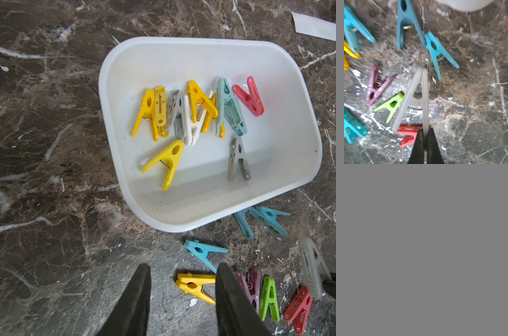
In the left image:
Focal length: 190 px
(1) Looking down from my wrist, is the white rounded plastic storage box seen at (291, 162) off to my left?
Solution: Nope
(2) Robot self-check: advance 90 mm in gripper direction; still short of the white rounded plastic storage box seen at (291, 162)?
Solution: Yep
